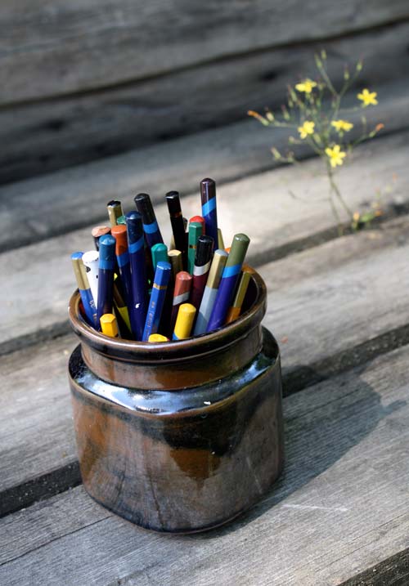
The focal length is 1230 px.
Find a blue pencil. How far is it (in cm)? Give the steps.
Pixel: (137, 274)
Opposite edges: (135, 212), (140, 339)
Apparent span = sqrt((140 - 135)**2 + (339 - 212)**2) = 127 px
Real span ~ 5.6 cm
Depth = focal length * real span / apparent span = 1230 * 5.6 / 127 = 54.2 cm
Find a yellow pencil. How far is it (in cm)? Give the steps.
Pixel: (184, 321)
Opposite edges: (178, 339), (190, 303)
Apparent span = sqrt((190 - 178)**2 + (339 - 303)**2) = 38 px
Real span ~ 1.6 cm
Depth = focal length * real span / apparent span = 1230 * 1.6 / 38 = 51.8 cm
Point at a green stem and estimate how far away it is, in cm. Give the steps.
Pixel: (339, 194)
Opposite edges: (327, 163), (352, 221)
Apparent span = sqrt((352 - 327)**2 + (221 - 163)**2) = 63 px
Real span ~ 4.1 cm
Depth = focal length * real span / apparent span = 1230 * 4.1 / 63 = 80.0 cm
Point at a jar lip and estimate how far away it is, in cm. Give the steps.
Pixel: (171, 346)
Opposite edges: (81, 341), (259, 323)
Apparent span = sqrt((259 - 81)**2 + (341 - 323)**2) = 179 px
Real span ~ 7.7 cm
Depth = focal length * real span / apparent span = 1230 * 7.7 / 179 = 52.9 cm
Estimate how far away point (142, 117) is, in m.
1.052
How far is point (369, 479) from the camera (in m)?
0.582
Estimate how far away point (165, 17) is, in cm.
101.1
